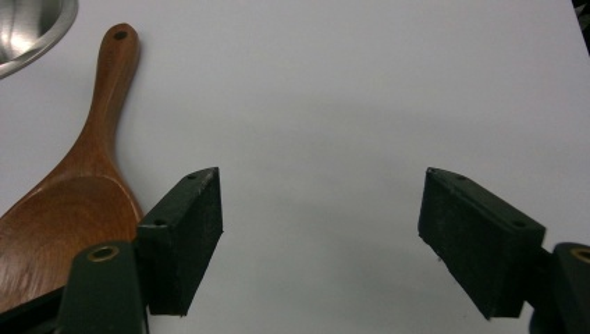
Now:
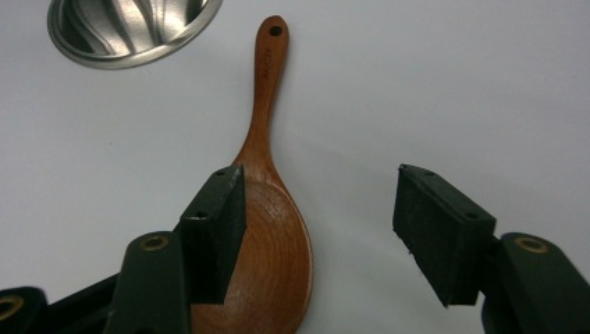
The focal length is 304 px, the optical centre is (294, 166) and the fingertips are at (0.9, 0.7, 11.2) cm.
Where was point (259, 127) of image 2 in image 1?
[94, 122]
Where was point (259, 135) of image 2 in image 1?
[93, 130]
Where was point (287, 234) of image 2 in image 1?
[120, 223]
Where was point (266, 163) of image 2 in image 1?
[98, 155]
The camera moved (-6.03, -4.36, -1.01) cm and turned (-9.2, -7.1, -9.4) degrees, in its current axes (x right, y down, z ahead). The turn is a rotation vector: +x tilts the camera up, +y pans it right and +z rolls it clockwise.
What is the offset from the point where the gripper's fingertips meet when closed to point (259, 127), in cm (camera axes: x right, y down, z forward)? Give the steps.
Same point in image 1: (94, 122)
Lens distortion: small
Without the rotation = (94, 122) rotated by (9.2, 7.1, 9.4) degrees = (150, 47)
Shift in x = 150 - 259 = -109 px
Pixels from centre = 150 - 294 = -144 px
Depth = (focal length * move right - pixels from centre * move ahead) / shift = (304 * (-6.03) - (-144) * (-1.01)) / (-109) = (-1833.12 - 145.44) / (-109) = -1978.56 / (-109) = 18.2 cm
Right of the camera = (x - centre x) * depth / focal length = (259 - 294) * 18.2 / 304 = -2.1 cm
Down from the camera = (y - centre y) * depth / focal length = (127 - 166) * 18.2 / 304 = -2.3 cm
Offset = (right, down, depth) - fingertips = (-2.1, -2.3, 18.2) - (0.9, 0.7, 11.2) = (-3.0, -3.0, 7.0) cm
Between the fingers? no
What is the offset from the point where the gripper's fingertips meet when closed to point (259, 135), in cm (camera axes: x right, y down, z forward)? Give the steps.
Same point in image 1: (93, 130)
Lens distortion: small
Without the rotation = (93, 130) rotated by (9.2, 7.1, 9.4) degrees = (149, 55)
Shift in x = 149 - 259 = -110 px
Pixels from centre = 149 - 294 = -145 px
Depth = (focal length * move right - pixels from centre * move ahead) / shift = (304 * (-6.03) - (-145) * (-1.01)) / (-110) = (-1833.12 - 146.45) / (-110) = -1979.57 / (-110) = 18.0 cm
Right of the camera = (x - centre x) * depth / focal length = (259 - 294) * 18.0 / 304 = -2.1 cm
Down from the camera = (y - centre y) * depth / focal length = (135 - 166) * 18.0 / 304 = -1.8 cm
Offset = (right, down, depth) - fingertips = (-2.1, -1.8, 18.0) - (0.9, 0.7, 11.2) = (-3.0, -2.5, 6.8) cm
Between the fingers? no
